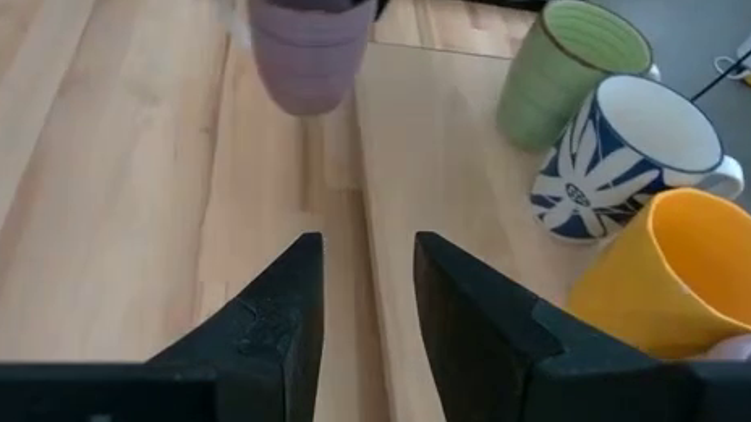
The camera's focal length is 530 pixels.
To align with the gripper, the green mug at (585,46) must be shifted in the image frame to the left.
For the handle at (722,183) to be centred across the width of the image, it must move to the left.
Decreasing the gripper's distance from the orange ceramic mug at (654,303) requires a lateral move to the right.
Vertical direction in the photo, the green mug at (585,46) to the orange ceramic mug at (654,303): down.
